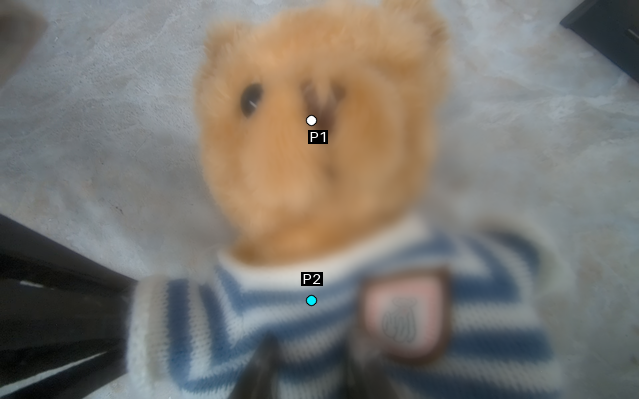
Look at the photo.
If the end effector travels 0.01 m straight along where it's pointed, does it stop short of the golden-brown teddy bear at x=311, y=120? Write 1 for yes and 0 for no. 1
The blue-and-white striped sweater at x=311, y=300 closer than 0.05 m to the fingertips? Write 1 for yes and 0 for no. 1
